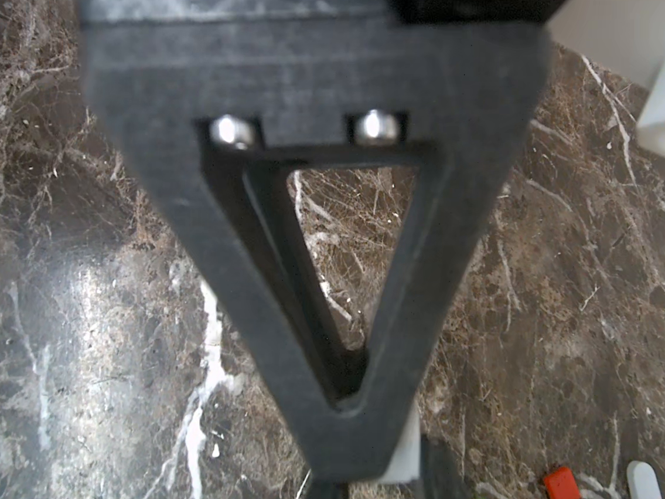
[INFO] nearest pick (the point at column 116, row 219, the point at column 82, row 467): The point at column 82, row 467.
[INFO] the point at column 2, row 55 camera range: 27.3 cm.
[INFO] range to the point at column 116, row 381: 22.8 cm.
